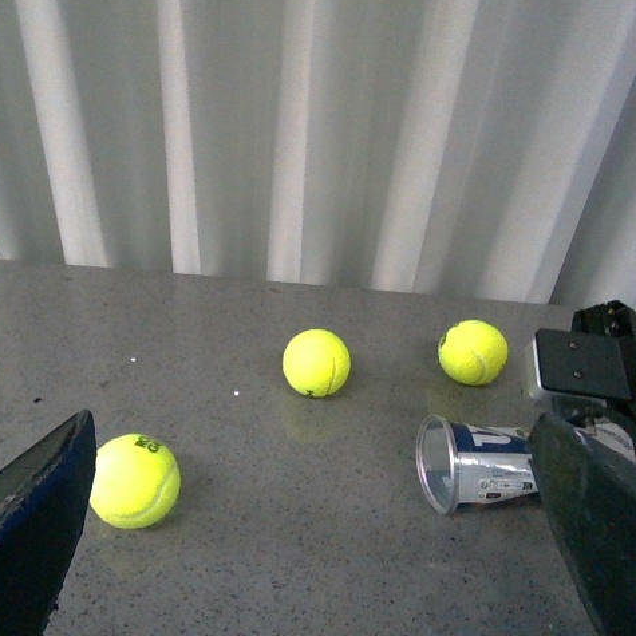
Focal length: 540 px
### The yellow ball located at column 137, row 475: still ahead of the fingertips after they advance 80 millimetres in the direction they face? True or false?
True

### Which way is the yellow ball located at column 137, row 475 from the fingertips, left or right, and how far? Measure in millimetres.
93 millimetres to the left

